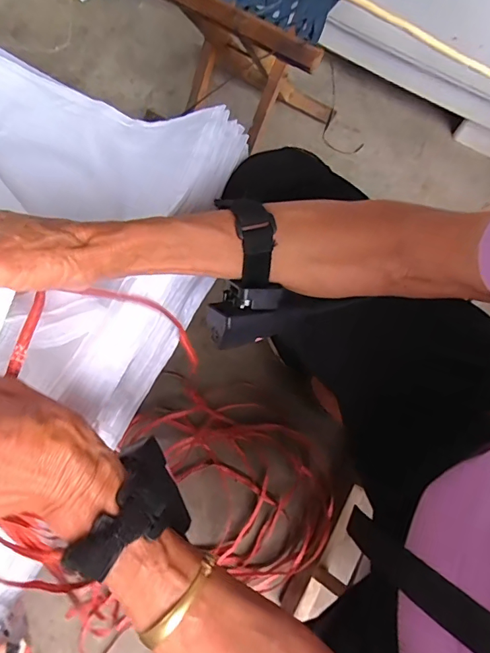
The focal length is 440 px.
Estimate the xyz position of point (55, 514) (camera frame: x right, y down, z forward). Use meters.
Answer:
(-0.109, 0.107, 0.248)

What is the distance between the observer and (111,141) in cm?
44.5

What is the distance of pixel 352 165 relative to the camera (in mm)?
801

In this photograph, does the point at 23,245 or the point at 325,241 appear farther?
the point at 325,241

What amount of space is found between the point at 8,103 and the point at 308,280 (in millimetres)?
391

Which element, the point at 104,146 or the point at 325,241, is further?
the point at 104,146

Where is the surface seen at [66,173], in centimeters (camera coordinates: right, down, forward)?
(-18.3, -15.7, 42.8)

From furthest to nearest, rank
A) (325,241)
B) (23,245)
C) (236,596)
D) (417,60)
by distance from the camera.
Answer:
(417,60) > (325,241) > (236,596) > (23,245)

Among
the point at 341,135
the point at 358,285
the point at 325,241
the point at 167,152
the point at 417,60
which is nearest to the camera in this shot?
the point at 325,241

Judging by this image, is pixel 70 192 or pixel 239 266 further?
pixel 70 192

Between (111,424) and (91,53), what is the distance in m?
0.82

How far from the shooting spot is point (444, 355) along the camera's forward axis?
387 mm

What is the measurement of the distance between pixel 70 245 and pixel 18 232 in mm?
30

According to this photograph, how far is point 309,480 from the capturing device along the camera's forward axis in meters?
0.67

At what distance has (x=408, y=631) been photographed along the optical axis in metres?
0.32

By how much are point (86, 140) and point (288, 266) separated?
28.3cm

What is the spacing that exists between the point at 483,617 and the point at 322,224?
26.2cm

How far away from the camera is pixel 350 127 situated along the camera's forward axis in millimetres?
815

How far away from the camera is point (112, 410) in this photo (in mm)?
405

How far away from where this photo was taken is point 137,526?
24.6 cm

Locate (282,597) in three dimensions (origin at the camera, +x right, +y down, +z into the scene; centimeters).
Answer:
(5.0, 37.6, 63.7)

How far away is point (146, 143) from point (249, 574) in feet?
1.91

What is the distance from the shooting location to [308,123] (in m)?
0.82
